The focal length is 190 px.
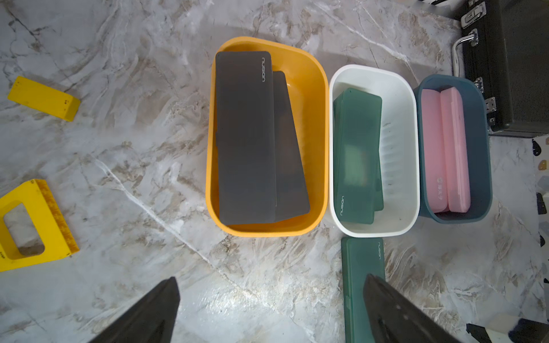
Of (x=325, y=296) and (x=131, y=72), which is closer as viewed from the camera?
(x=131, y=72)

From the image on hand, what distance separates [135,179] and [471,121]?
590mm

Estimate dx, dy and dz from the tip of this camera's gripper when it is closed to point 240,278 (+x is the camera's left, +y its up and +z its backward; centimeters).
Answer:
(4.7, -9.3, -20.0)

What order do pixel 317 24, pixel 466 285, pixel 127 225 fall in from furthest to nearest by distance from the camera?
pixel 466 285
pixel 317 24
pixel 127 225

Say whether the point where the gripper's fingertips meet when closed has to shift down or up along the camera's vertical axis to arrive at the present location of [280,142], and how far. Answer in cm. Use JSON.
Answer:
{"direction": "up", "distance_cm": 9.6}

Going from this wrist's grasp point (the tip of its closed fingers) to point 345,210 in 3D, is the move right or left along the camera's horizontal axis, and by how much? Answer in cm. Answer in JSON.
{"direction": "right", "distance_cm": 11.1}

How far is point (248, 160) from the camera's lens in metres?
0.233

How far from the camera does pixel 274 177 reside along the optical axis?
0.238m

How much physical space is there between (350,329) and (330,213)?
0.195 metres

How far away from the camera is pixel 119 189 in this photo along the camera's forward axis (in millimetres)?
264

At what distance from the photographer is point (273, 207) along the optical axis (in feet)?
0.768

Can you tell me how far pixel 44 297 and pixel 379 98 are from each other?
0.530m

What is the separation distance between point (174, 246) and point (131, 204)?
0.266 feet

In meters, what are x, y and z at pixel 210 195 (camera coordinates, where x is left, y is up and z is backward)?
(0.073, -0.020, -0.233)

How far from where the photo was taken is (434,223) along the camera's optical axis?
15.67 inches

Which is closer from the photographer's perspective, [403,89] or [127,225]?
[127,225]

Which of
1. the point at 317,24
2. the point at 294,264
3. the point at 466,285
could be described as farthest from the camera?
the point at 466,285

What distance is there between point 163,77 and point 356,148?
309 mm

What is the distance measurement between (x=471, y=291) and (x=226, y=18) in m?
0.698

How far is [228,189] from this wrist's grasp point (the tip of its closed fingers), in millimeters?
149

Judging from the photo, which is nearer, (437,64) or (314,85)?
(314,85)

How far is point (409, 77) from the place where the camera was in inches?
15.84

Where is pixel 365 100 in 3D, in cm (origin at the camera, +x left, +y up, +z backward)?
(-14.9, 11.7, -30.6)

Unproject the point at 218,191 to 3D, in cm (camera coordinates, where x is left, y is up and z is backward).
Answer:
(6.9, -1.5, -24.9)

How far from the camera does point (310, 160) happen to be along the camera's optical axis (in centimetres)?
30.6

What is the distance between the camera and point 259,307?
0.300m

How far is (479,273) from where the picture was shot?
42.3 centimetres
